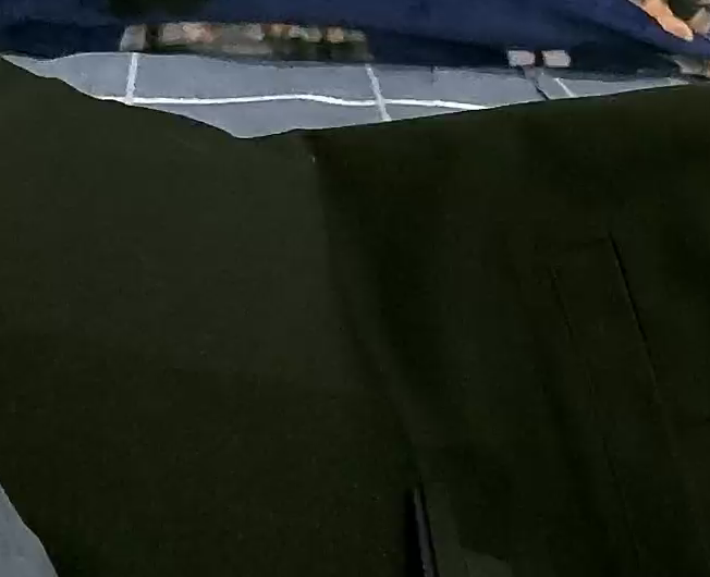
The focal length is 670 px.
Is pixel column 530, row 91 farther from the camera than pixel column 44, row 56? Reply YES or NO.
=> YES
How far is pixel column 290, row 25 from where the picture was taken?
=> ~33.1 cm
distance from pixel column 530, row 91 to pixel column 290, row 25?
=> ~14.5 cm
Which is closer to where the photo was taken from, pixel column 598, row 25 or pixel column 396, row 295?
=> pixel column 396, row 295
